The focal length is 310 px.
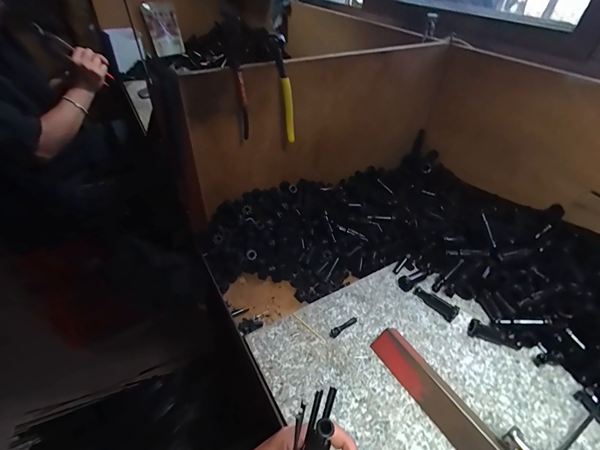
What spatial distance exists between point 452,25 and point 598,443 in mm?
954

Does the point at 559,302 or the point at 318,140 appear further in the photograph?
the point at 318,140

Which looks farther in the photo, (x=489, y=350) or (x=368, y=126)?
(x=368, y=126)

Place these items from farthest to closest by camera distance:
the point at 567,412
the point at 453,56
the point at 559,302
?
1. the point at 453,56
2. the point at 559,302
3. the point at 567,412

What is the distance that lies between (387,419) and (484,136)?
1.973 feet

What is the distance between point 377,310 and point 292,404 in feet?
0.611

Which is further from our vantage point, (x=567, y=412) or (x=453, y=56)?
(x=453, y=56)

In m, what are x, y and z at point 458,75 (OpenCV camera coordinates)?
(0.337, -0.319, 0.669)

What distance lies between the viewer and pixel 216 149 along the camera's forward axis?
0.524 metres

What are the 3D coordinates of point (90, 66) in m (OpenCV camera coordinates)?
(-0.671, -0.508, 1.007)

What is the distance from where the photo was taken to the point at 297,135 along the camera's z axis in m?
0.608

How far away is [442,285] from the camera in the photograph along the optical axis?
513mm

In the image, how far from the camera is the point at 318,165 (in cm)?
70.2

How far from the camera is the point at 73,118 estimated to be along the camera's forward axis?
92.3 cm

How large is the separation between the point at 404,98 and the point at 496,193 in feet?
0.962

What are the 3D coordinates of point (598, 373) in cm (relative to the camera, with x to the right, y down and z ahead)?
(38.7, 19.2, 40.7)

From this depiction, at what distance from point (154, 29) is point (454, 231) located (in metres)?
1.811

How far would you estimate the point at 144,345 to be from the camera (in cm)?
126.8

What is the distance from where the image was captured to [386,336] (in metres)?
0.429

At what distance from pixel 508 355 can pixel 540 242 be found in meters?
0.197

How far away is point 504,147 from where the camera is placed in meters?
0.647

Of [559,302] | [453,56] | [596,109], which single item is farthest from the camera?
[453,56]

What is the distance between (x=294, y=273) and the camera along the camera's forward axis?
0.557 meters
